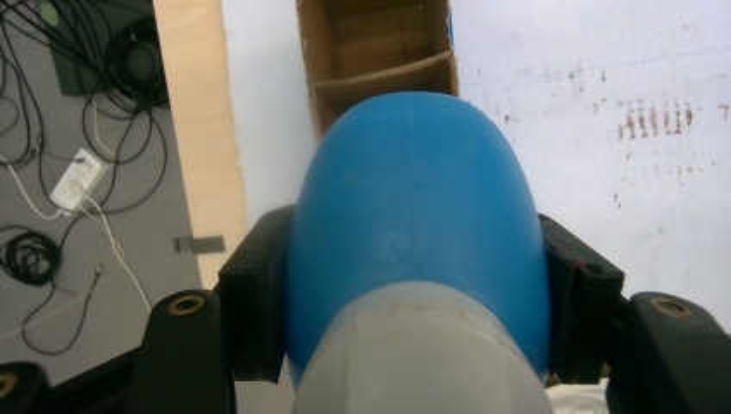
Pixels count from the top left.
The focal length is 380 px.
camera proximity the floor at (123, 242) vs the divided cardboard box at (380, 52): the divided cardboard box
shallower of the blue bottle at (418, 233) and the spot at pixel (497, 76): the blue bottle at (418, 233)
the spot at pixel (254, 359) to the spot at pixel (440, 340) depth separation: 2.1 centimeters
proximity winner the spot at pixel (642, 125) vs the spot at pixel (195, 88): the spot at pixel (642, 125)
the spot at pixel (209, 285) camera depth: 48.6 centimeters
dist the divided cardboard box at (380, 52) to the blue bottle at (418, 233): 36.9 centimeters
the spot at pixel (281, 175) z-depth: 43.9 centimeters
